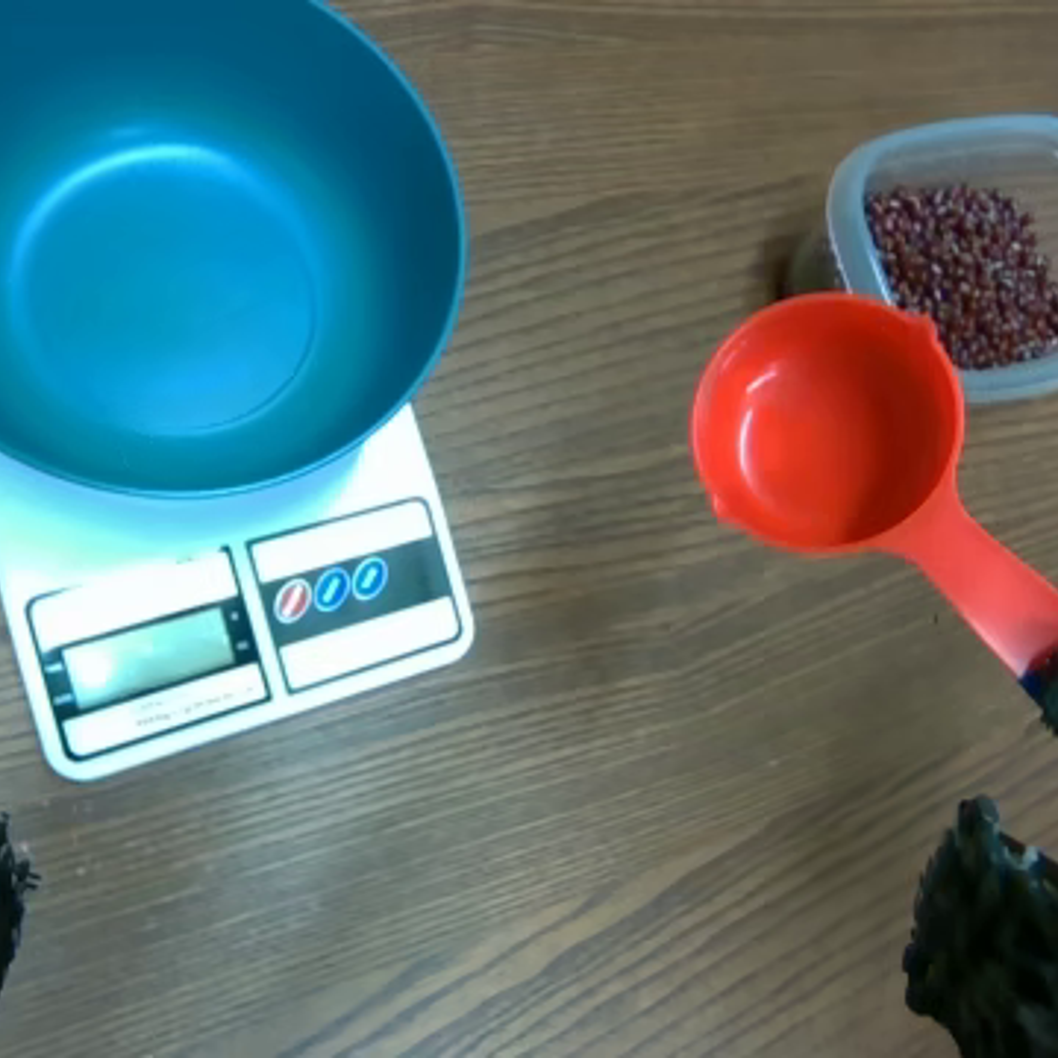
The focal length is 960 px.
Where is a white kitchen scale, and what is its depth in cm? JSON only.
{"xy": [210, 615], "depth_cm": 32.7}
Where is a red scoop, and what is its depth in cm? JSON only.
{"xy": [830, 401], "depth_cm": 25.2}
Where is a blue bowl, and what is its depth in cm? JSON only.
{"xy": [160, 239], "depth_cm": 33.0}
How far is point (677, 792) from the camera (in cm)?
38.6
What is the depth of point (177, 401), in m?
0.331
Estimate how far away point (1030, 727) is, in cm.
44.5
